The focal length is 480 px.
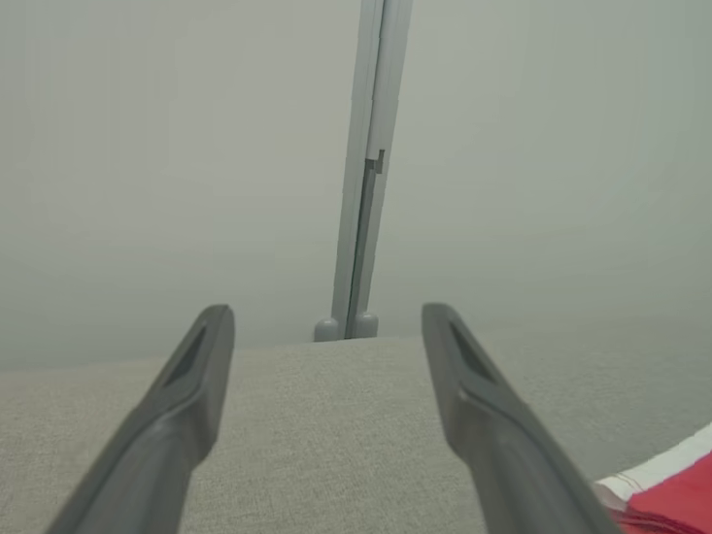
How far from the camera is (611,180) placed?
84.5 centimetres

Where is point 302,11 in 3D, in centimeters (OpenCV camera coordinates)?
(-6.4, -30.6, 57.6)

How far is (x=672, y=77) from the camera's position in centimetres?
80.2

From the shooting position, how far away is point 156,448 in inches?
2.57

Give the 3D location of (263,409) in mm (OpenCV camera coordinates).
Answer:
(-65, 100, 329)

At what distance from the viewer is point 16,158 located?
52.6 cm

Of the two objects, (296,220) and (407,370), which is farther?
(296,220)

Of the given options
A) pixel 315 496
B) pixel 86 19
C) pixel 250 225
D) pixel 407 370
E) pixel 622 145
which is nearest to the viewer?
pixel 315 496

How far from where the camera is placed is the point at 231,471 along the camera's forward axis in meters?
0.269

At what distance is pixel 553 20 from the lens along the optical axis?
2.288 feet

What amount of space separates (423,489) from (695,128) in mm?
899

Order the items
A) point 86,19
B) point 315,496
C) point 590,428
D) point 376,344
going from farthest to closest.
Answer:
point 86,19 → point 376,344 → point 590,428 → point 315,496

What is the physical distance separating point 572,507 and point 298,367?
1.140ft

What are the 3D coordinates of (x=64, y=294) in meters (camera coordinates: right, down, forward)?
(-0.377, 0.036, 0.599)

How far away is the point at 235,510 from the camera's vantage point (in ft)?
0.802

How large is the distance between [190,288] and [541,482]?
642 millimetres

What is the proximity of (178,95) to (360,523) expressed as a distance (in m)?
0.510

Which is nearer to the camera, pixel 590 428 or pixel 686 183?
pixel 590 428

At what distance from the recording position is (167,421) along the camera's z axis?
0.069m

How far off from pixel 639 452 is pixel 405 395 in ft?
0.533

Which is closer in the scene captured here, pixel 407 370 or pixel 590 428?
pixel 590 428

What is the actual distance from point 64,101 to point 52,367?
0.350 meters

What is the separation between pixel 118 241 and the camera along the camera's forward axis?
0.598 m
